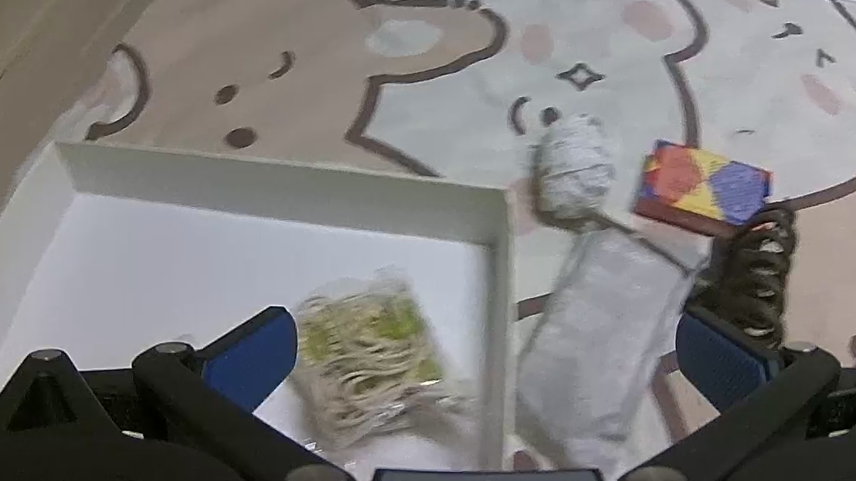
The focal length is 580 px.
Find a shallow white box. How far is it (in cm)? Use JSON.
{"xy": [116, 250], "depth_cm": 32.3}
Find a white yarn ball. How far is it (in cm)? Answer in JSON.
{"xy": [575, 170], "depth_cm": 35.6}
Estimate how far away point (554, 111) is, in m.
0.441
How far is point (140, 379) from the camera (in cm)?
8.0
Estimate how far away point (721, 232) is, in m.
0.356
